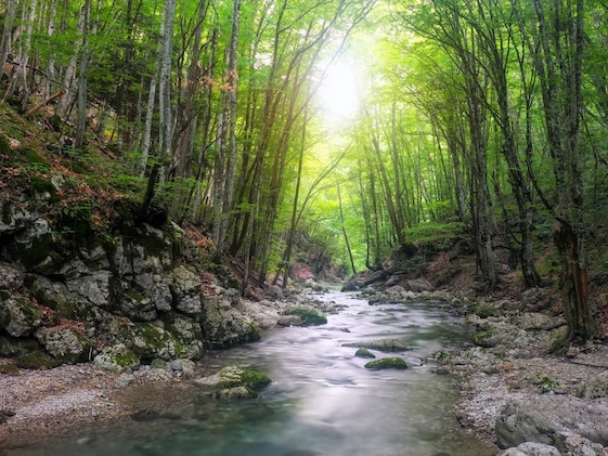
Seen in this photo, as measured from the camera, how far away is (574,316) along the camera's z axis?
8.14 m

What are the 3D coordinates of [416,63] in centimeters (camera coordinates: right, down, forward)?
(486, -710, 1747)

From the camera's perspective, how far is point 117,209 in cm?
852

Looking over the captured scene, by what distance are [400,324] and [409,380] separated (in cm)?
700

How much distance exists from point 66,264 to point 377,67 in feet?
57.5

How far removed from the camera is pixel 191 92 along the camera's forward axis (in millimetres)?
13291

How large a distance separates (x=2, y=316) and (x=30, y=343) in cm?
59

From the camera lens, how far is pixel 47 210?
7140 mm

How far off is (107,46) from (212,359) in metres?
8.35

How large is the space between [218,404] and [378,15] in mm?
16023

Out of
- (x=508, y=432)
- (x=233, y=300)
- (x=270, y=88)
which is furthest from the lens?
(x=270, y=88)

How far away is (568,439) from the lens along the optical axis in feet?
13.6

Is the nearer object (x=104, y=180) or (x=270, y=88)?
(x=104, y=180)

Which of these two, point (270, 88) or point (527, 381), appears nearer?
point (527, 381)

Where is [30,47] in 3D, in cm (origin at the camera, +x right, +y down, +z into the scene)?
(-674, -447, 1007)

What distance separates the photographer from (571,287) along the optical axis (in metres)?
8.14

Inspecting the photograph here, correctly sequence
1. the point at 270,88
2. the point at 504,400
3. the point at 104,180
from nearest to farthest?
the point at 504,400 < the point at 104,180 < the point at 270,88

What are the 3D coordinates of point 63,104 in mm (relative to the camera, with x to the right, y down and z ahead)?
(-7017, -3604, 11892)

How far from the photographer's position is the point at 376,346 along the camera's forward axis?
11.1m

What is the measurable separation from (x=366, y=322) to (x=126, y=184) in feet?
33.7

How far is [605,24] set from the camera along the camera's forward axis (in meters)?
12.1

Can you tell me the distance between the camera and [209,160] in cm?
1958

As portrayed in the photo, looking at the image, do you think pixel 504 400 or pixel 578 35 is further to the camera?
pixel 578 35
